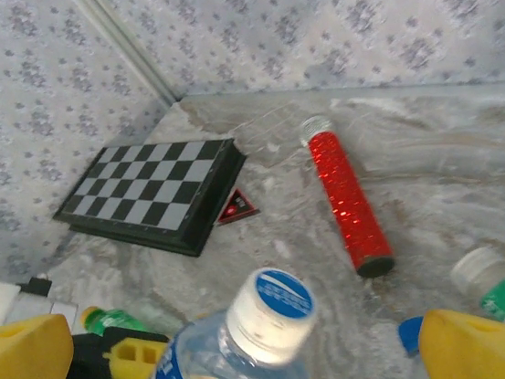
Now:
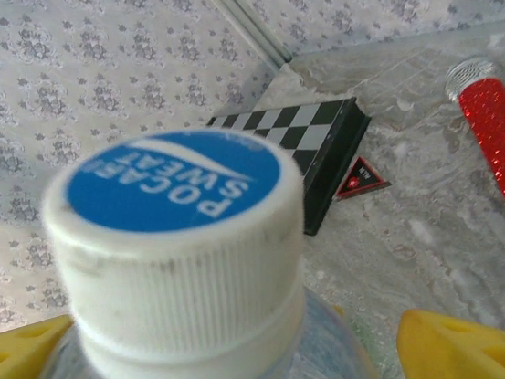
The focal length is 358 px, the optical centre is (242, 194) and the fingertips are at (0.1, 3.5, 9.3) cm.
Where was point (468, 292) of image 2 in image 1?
[313, 294]
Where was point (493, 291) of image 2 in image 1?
[329, 291]
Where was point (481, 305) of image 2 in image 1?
[321, 303]
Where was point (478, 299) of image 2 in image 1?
[320, 298]
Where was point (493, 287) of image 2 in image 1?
[329, 288]
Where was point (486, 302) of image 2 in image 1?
[324, 300]
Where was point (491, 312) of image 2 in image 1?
[327, 307]
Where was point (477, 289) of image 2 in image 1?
[319, 291]
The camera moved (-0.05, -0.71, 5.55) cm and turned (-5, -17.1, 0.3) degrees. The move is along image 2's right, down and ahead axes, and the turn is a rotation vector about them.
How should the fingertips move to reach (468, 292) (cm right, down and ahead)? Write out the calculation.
Match in image 1: (313, 294)
Lens distortion: small, but the parallax is too slight for a reliable depth
Depth ~ 28.6 cm
Right of the camera ~ 18.4 cm
Down from the camera ~ 7.9 cm
Offset = (right, down, depth) - fingertips = (18.4, 7.9, 28.6) - (0.1, 3.5, 9.3) = (18.3, 4.4, 19.3) cm
If I closed now, would that point be between the fingertips? no
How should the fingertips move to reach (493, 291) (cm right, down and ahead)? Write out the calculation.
Match in image 1: (329, 291)
Lens distortion: too large to triangulate
Depth ~ 27.4 cm
Right of the camera ~ 19.5 cm
Down from the camera ~ 7.5 cm
Offset = (right, down, depth) - fingertips = (19.5, 7.5, 27.4) - (0.1, 3.5, 9.3) = (19.4, 4.0, 18.1) cm
If I closed now, would that point be between the fingertips? no
